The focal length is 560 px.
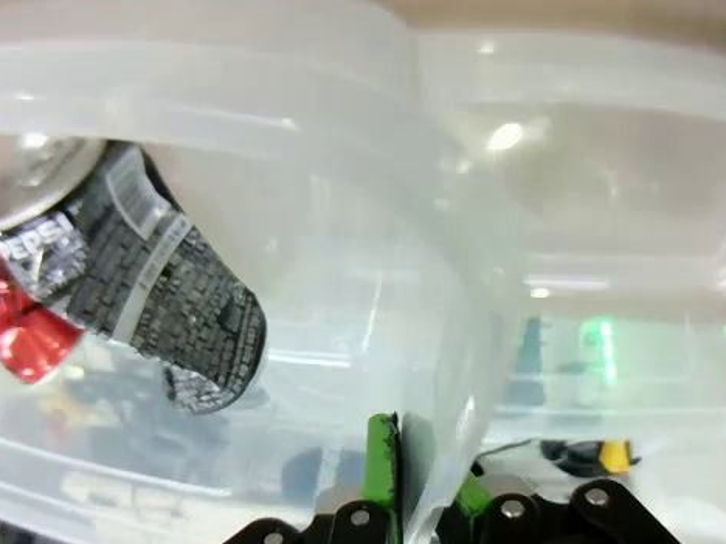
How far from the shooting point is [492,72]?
0.253 meters

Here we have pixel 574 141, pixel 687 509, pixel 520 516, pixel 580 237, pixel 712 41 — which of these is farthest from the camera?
pixel 687 509

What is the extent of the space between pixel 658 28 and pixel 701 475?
1.130 ft

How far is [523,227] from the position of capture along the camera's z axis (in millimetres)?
322

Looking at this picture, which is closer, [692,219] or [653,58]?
[653,58]

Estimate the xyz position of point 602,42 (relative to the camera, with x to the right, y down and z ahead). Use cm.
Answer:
(11.2, -11.2, 23.7)

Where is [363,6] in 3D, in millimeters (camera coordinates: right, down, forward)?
(-1, -125, 245)

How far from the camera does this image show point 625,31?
0.755ft

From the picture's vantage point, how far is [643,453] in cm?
42.6

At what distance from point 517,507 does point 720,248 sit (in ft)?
0.951

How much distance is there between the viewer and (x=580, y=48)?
0.792 feet

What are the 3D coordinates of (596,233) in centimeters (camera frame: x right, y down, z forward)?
(13.9, -2.5, 31.7)

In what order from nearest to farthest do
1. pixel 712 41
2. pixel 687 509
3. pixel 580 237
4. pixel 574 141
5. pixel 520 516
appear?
pixel 520 516, pixel 712 41, pixel 574 141, pixel 580 237, pixel 687 509

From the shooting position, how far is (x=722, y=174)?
0.270m

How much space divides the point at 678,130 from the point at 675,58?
0.044 meters

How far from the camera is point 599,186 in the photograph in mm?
294

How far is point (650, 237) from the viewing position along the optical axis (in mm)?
311

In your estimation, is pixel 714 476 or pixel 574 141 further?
pixel 714 476

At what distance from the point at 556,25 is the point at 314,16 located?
0.369 ft

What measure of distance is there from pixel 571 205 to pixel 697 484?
10.33 inches

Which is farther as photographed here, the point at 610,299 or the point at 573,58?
the point at 610,299

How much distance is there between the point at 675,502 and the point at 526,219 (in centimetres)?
27.1

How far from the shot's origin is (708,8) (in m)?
0.211
